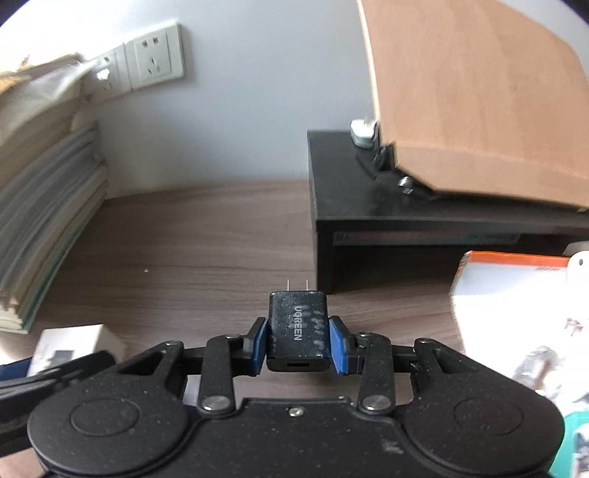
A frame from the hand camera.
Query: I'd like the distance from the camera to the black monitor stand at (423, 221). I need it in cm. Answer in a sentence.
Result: The black monitor stand at (423, 221) has a depth from the camera of 17.3 cm.
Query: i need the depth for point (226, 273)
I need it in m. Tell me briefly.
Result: The z-distance from the camera to point (226, 273) is 0.248 m.
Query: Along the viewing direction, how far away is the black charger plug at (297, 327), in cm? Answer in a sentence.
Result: In this image, the depth of the black charger plug at (297, 327) is roughly 13.2 cm.
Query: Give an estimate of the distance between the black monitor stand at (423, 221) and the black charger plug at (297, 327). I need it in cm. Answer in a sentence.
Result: The 3D distance between the black monitor stand at (423, 221) and the black charger plug at (297, 327) comes to 11.3 cm.
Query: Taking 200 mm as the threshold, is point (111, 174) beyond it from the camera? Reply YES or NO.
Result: YES
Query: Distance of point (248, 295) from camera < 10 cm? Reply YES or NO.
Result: NO
